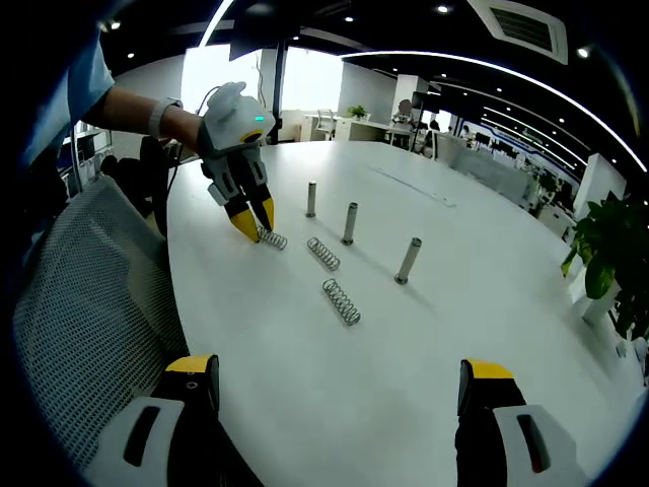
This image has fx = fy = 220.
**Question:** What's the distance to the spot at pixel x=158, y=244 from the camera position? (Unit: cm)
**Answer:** I'd estimate 26.1 cm.

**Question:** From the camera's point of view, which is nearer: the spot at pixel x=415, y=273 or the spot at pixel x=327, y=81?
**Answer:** The spot at pixel x=415, y=273, it seems.

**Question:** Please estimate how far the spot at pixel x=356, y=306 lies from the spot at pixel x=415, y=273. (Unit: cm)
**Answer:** My estimate is 10.0 cm.

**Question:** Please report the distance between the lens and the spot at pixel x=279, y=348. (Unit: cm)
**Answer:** Its depth is about 16.9 cm.

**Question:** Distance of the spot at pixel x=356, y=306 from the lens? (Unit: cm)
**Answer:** Estimated at 21.4 cm.

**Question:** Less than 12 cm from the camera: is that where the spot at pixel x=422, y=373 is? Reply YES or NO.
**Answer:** NO

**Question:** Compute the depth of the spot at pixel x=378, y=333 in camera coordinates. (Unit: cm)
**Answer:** Approximately 19.2 cm.

